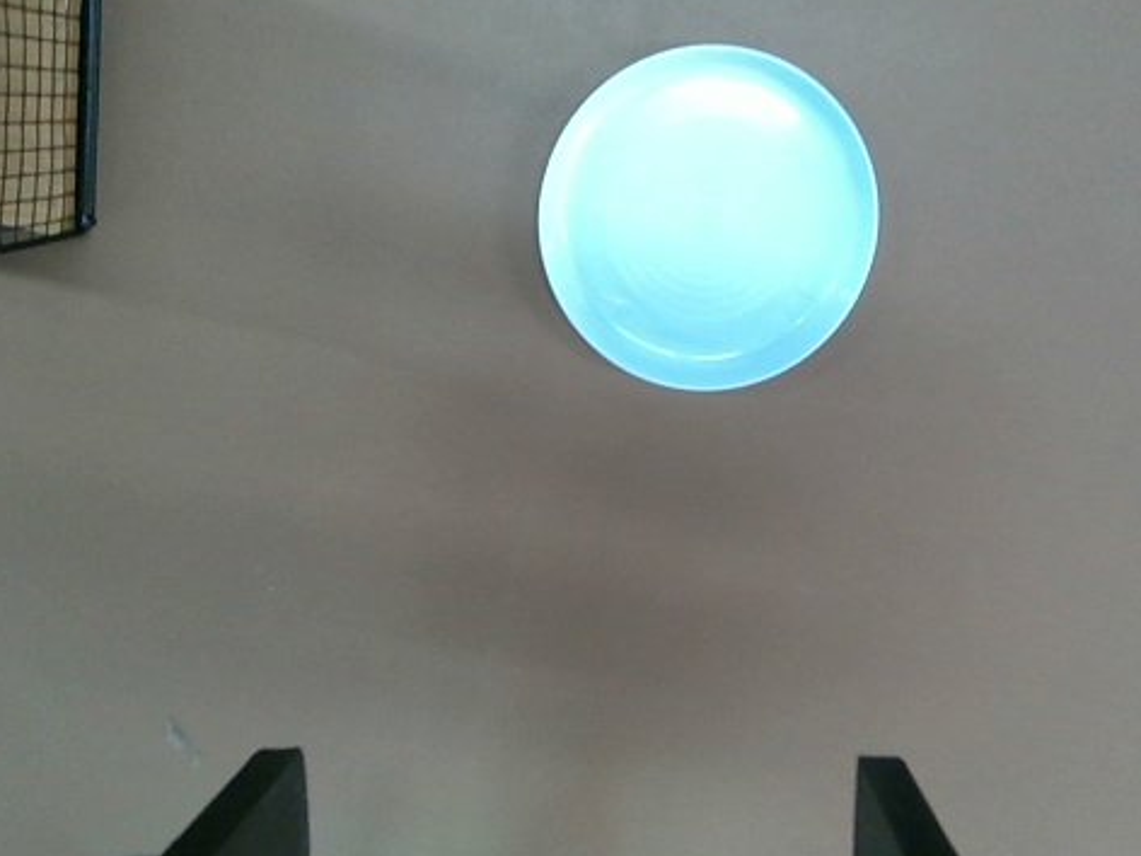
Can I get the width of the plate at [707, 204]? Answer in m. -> I'd say 0.185 meters.
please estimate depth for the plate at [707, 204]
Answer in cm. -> 52.1 centimeters or so.
